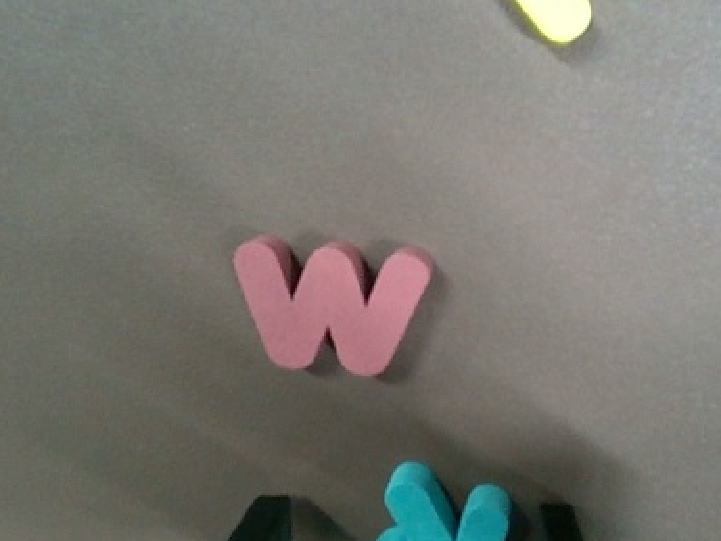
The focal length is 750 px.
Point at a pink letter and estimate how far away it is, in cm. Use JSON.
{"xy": [330, 304], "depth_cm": 13.6}
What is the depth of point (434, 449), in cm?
15.1
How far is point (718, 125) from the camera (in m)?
0.131
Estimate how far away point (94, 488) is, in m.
0.159
